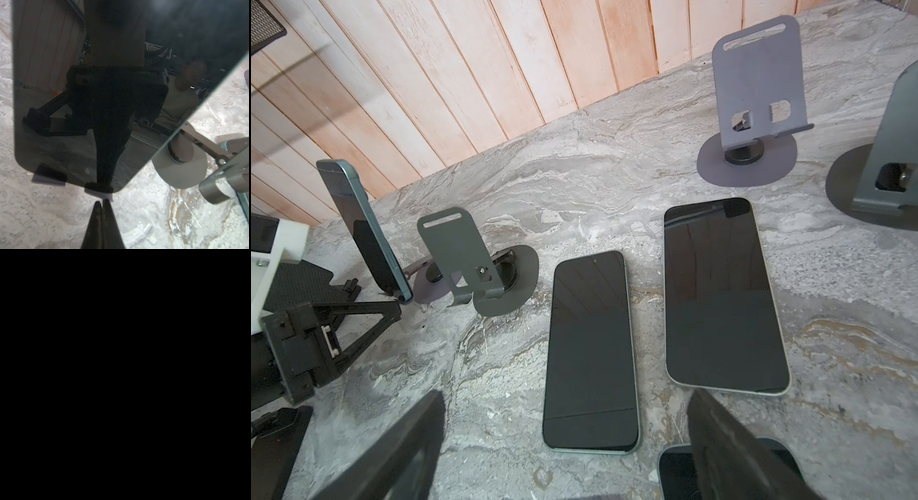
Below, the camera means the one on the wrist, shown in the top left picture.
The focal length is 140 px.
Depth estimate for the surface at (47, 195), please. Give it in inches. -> 4.1
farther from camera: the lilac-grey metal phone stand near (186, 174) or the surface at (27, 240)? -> lilac-grey metal phone stand near (186, 174)
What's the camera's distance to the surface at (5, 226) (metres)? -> 0.086
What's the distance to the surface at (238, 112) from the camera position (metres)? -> 0.265
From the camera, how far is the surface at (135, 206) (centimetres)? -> 13.4
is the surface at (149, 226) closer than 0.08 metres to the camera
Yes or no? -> No.
